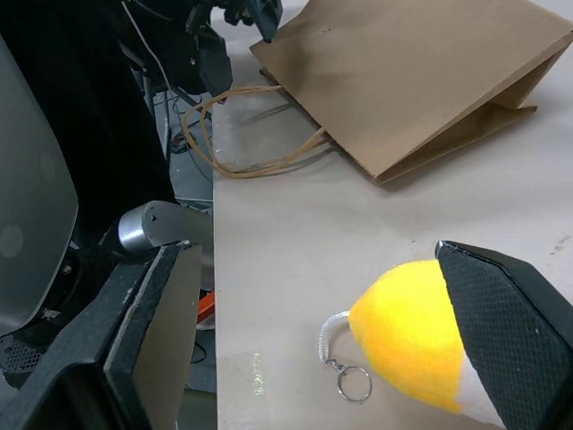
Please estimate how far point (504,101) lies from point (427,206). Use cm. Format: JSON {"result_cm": 10.3}
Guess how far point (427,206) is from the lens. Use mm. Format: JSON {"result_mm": 224}
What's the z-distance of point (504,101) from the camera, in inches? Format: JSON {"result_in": 9.9}
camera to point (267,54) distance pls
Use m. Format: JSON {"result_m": 0.326}
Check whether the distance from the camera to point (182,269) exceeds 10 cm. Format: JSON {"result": false}
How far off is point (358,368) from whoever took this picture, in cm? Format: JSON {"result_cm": 17.4}
